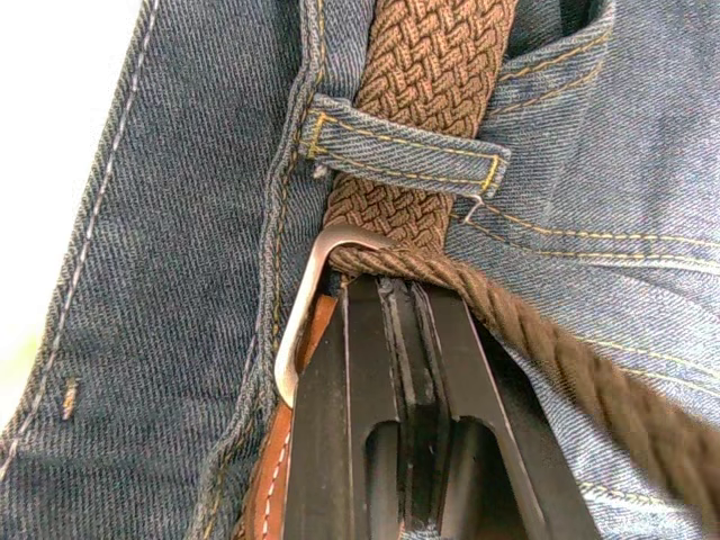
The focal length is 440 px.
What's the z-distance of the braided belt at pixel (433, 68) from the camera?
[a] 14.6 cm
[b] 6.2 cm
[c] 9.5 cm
[c] 9.5 cm
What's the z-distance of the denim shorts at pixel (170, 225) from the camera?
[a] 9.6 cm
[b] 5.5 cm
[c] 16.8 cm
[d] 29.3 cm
[a] 9.6 cm
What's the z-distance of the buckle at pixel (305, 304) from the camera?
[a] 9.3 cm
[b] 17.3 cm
[a] 9.3 cm
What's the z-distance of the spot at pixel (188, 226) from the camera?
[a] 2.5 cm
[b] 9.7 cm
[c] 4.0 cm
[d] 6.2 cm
[b] 9.7 cm
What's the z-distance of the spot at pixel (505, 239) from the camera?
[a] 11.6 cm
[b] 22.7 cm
[a] 11.6 cm
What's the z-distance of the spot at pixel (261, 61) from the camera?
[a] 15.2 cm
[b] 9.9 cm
[b] 9.9 cm
